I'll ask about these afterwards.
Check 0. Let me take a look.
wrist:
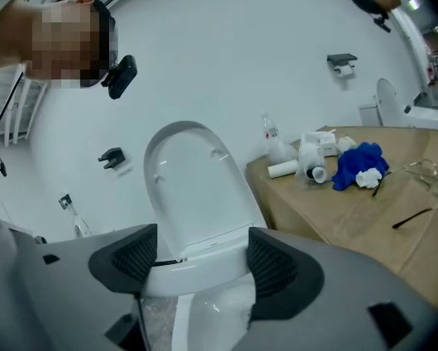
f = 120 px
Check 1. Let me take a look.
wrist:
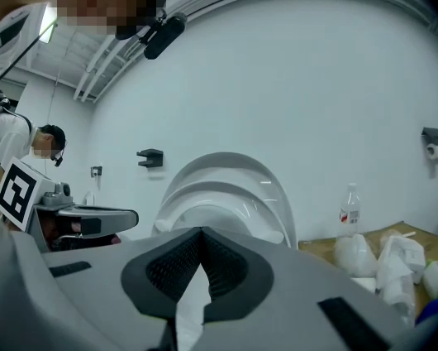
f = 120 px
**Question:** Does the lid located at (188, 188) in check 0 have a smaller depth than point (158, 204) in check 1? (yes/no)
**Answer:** yes

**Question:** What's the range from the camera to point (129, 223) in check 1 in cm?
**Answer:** ~14.4 cm

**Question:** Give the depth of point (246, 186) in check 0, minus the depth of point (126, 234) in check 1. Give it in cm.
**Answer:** -41.8 cm

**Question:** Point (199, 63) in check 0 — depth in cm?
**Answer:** ~55.6 cm

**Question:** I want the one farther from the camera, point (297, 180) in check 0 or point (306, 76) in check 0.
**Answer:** point (306, 76) in check 0

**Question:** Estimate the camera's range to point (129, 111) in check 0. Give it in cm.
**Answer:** ~63.0 cm

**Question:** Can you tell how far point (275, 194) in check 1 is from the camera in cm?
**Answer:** ~28.2 cm

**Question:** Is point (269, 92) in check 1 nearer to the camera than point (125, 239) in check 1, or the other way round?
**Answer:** point (269, 92) in check 1

